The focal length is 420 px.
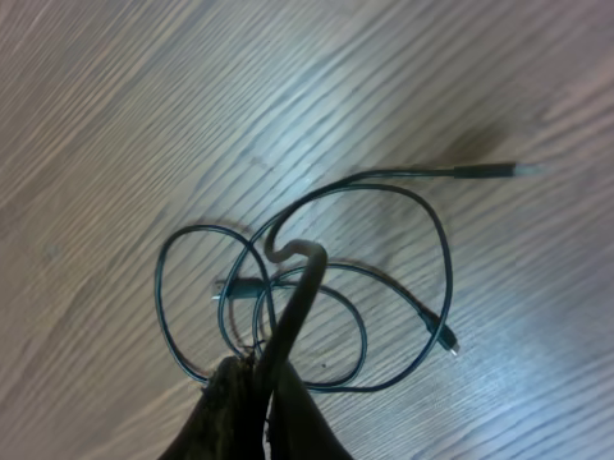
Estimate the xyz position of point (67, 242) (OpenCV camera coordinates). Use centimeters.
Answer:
(-20.6, 1.1, 33.7)

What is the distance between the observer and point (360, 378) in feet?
1.106

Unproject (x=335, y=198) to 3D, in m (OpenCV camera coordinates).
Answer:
(0.020, -0.023, 0.305)

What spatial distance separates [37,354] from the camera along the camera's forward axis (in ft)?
1.211

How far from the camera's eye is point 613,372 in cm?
31.4

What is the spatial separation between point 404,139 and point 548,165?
0.093m

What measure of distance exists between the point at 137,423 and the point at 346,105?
0.337 meters

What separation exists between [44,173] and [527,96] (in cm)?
36.4

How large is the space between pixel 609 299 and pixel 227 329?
276 mm

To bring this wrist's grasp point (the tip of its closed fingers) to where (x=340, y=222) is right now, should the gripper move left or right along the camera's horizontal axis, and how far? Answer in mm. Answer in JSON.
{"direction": "right", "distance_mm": 34}

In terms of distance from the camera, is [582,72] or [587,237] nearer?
[582,72]

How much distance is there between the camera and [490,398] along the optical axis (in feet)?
1.079

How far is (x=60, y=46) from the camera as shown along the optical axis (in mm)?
298

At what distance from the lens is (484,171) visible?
0.953 ft

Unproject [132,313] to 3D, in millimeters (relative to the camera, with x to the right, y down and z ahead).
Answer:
(-152, 73, 347)

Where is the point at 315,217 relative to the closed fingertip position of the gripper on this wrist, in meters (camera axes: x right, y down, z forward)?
(0.015, -0.043, 0.216)

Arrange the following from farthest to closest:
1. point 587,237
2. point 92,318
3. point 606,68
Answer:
1. point 92,318
2. point 587,237
3. point 606,68

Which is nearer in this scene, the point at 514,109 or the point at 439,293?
the point at 514,109

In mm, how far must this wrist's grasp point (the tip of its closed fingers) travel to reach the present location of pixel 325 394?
271

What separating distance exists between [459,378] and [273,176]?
20.9 centimetres

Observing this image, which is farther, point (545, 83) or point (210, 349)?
point (210, 349)

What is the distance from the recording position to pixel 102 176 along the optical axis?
12.59 inches

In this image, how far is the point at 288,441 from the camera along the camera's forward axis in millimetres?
61

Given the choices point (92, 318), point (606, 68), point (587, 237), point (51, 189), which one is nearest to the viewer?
point (606, 68)

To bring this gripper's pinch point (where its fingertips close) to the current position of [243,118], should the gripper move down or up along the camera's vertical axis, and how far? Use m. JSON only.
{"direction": "up", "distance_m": 0.116}

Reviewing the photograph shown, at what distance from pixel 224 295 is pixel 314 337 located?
0.259ft

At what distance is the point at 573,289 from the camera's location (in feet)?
0.994
